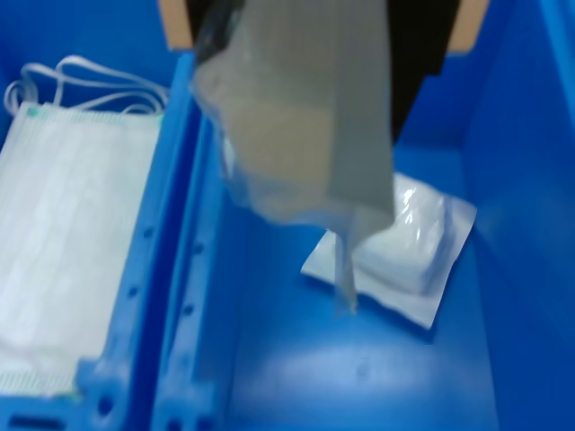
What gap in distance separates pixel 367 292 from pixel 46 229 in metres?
0.173

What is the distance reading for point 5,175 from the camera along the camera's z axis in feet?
1.030

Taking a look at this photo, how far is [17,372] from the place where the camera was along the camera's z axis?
26.2 centimetres

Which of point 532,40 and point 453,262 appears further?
point 453,262

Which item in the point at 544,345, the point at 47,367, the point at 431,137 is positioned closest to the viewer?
the point at 544,345

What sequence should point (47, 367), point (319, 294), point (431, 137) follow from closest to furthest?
point (47, 367)
point (319, 294)
point (431, 137)

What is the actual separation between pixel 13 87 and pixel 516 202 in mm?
290

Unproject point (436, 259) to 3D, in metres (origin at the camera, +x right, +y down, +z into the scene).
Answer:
(0.075, 0.023, 0.285)

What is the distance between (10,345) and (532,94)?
0.880 feet

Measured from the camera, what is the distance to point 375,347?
282mm

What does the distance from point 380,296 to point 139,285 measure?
15.1cm

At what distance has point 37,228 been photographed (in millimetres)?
298

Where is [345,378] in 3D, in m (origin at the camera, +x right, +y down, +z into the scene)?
(0.027, 0.080, 0.272)

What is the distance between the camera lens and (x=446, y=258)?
0.983 ft

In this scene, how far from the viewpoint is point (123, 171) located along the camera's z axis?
31.9 cm

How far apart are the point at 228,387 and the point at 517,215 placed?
15.6cm

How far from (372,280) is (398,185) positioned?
5.3 cm

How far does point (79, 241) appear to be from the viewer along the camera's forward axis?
29.5 cm

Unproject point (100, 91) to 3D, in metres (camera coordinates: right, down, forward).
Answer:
(-0.115, -0.075, 0.338)

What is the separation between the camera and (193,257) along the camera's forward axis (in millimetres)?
189

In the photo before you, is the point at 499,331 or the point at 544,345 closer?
the point at 544,345

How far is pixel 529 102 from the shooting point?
0.827ft
